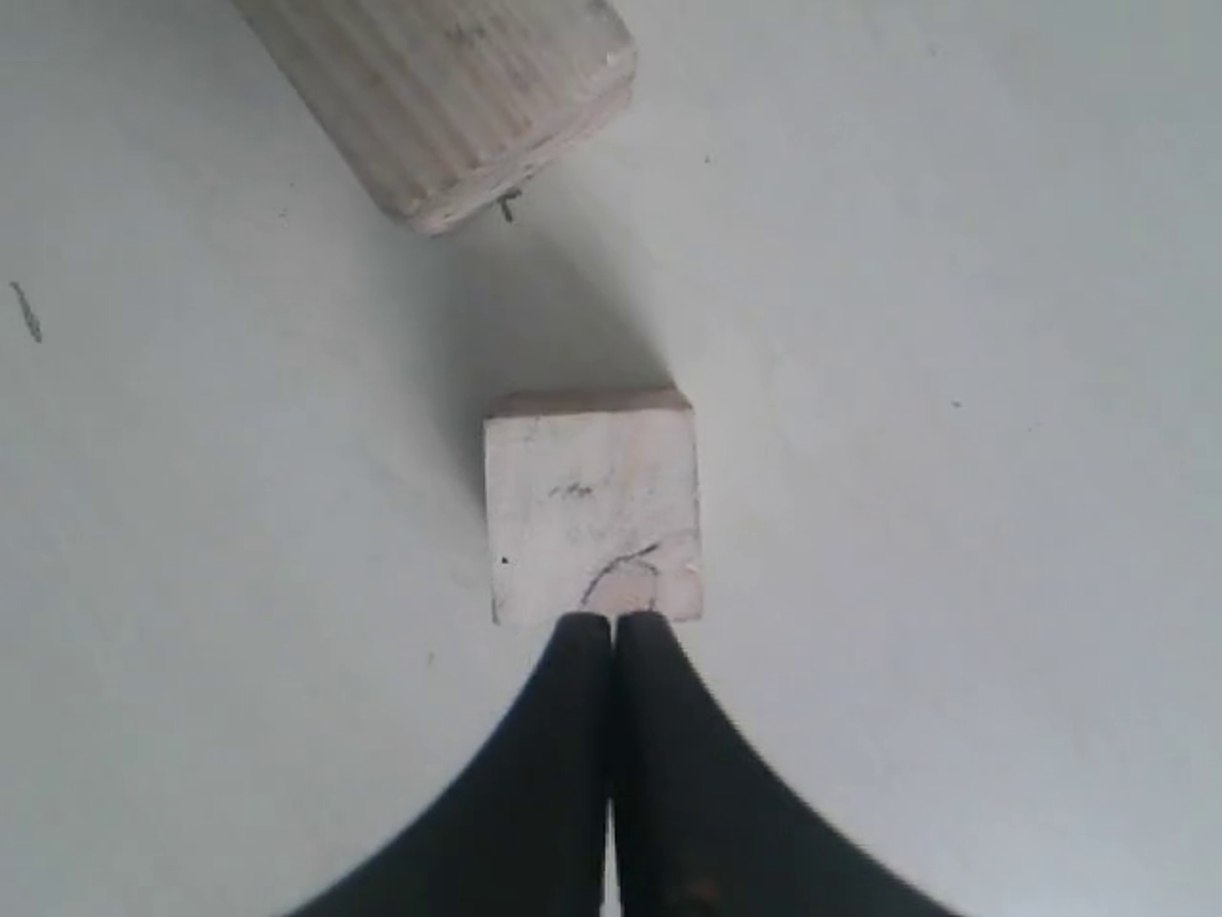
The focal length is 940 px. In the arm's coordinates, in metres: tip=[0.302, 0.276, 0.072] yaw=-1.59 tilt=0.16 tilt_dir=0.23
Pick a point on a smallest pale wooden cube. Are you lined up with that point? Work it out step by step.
Smallest pale wooden cube: at (592, 472)
Where the gripper would land: (612, 542)
Error right in the picture ≈ -0.004 m
Error up in the picture ≈ 0.012 m
Picture right, in the arm's axes = (cos(yaw), sin(yaw)) = (cos(-1.59), sin(-1.59)) = (-0.019, -1.000)
Picture up, in the arm's axes = (-sin(yaw), cos(yaw)) = (1.000, -0.019)
Move = error right · picture right + error up · picture up = -0.004 · (-0.019, -1.000) + 0.012 · (1.000, -0.019) = (0.012, 0.004) m
Target = tip + move = (0.302, 0.276) + (0.012, 0.004) = (0.314, 0.280) m
Length of the move = √(0.012² + 0.004²) = 0.013 m
Lined up (within 0.02 m)? 0.013 < 0.02, so yes
